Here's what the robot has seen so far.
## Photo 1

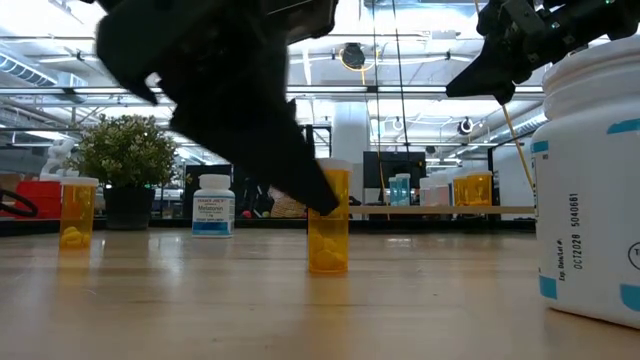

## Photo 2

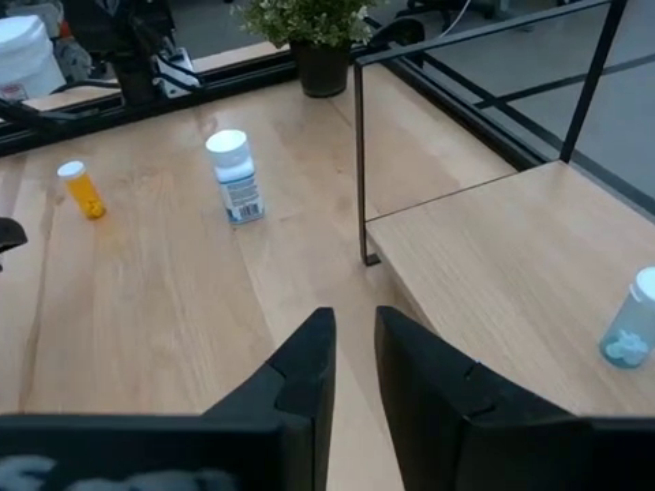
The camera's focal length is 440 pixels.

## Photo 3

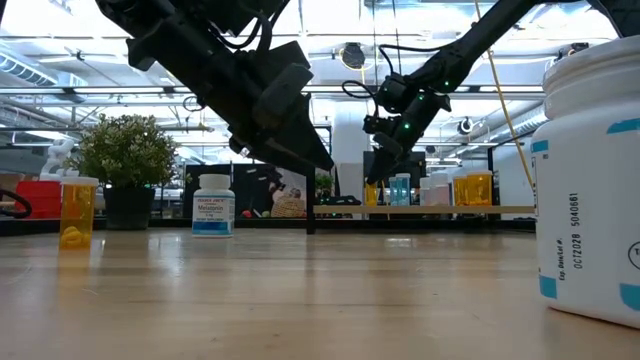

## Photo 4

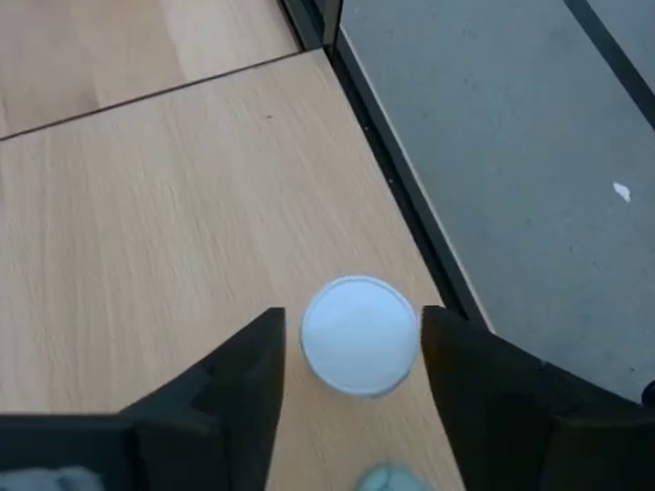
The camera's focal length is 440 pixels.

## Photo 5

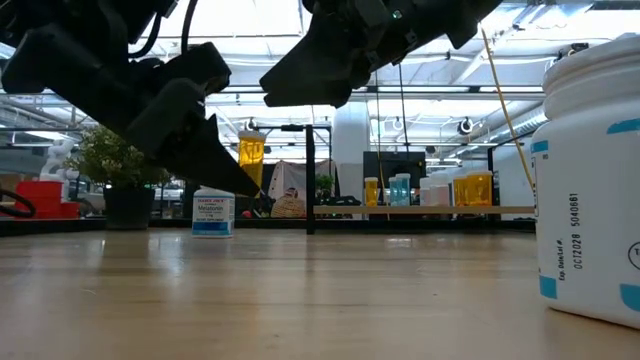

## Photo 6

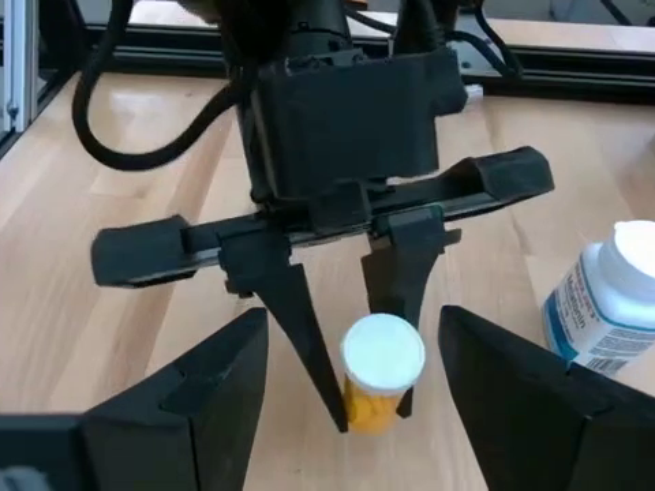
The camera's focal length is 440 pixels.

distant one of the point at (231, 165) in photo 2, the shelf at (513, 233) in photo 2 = The point at (231, 165) in photo 2.
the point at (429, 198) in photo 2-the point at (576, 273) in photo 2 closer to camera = The point at (576, 273) in photo 2.
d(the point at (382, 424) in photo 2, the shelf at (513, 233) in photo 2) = 17.4cm.
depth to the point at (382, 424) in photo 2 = 29.2cm.
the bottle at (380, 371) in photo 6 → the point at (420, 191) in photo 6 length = 8.2cm.
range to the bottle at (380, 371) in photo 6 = 13.7cm.
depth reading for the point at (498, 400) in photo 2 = 6.2cm.
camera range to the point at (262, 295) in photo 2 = 37.9cm.
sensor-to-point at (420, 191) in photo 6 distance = 18.6cm.
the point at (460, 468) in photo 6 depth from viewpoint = 22.0cm.
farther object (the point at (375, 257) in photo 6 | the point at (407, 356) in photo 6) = The point at (375, 257) in photo 6.
